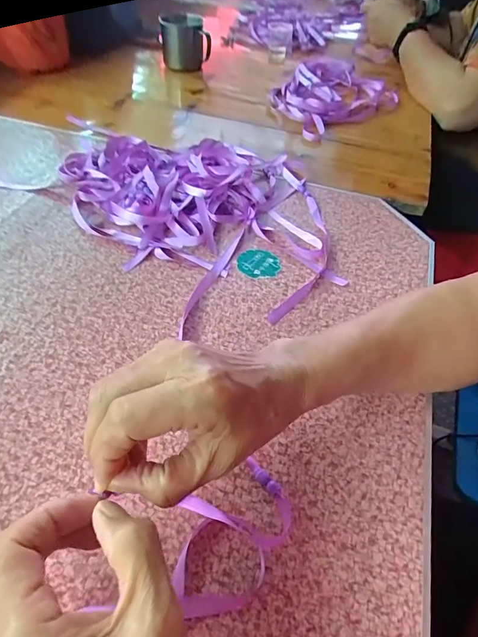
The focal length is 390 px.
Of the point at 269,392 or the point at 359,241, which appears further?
the point at 359,241

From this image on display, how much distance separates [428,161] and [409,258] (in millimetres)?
233

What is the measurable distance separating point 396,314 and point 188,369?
0.18 metres

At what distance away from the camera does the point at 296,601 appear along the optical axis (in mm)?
236

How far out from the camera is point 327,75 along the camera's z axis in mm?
776

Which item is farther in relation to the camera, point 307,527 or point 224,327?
point 224,327

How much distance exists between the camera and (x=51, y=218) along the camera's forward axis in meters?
0.46

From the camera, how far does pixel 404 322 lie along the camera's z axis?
0.961ft

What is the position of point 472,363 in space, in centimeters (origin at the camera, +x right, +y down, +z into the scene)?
(17.9, 3.5, 30.4)

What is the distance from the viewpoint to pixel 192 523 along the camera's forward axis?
25.9 centimetres

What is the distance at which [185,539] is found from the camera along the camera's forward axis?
9.97 inches

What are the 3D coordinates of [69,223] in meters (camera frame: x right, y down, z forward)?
(-0.194, -0.109, 0.449)

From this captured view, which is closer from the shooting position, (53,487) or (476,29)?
(53,487)

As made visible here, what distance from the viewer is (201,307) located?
380mm

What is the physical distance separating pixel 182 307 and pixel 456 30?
38.33 inches

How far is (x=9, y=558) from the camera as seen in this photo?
0.530ft

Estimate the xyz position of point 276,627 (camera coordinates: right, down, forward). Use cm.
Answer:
(2.2, 17.8, 22.7)

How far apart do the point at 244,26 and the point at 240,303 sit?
3.187 feet

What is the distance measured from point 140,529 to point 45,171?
0.49 m

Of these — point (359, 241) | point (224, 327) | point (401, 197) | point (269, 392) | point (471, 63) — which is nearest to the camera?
point (269, 392)

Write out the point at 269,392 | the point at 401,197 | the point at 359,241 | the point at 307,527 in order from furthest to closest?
the point at 401,197 → the point at 359,241 → the point at 307,527 → the point at 269,392

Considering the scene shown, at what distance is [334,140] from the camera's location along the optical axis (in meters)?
0.61

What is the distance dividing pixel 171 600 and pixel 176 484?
4.8 centimetres
